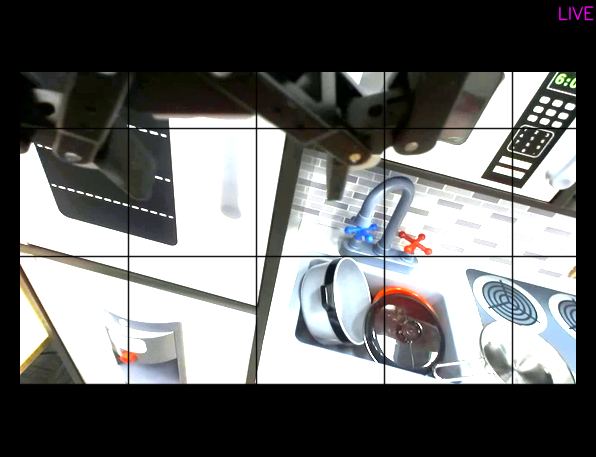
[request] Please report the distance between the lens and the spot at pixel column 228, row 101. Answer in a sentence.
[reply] Measured from the camera, the spot at pixel column 228, row 101 is 8.9 cm away.
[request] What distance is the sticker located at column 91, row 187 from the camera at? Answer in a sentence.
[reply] The sticker located at column 91, row 187 lies at roughly 27.2 cm from the camera.
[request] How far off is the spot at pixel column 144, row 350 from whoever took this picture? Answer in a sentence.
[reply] Relative to the camera, the spot at pixel column 144, row 350 sits at a depth of 37.8 cm.
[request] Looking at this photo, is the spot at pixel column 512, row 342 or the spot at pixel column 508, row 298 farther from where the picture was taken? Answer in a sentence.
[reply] Between the spot at pixel column 512, row 342 and the spot at pixel column 508, row 298, the one lying at greater depth is the spot at pixel column 508, row 298.
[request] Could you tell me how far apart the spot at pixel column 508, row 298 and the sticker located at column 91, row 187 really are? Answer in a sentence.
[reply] The vector from the spot at pixel column 508, row 298 to the sticker located at column 91, row 187 has a length of 63.1 cm.
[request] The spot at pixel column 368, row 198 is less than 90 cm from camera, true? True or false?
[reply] True
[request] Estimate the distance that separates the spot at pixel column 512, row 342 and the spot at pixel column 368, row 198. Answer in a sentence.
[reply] A string stretched from the spot at pixel column 512, row 342 to the spot at pixel column 368, row 198 would measure 29.4 cm.
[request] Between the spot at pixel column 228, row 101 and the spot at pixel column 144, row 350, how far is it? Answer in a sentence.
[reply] The spot at pixel column 144, row 350 and the spot at pixel column 228, row 101 sit about 37.8 cm from each other.
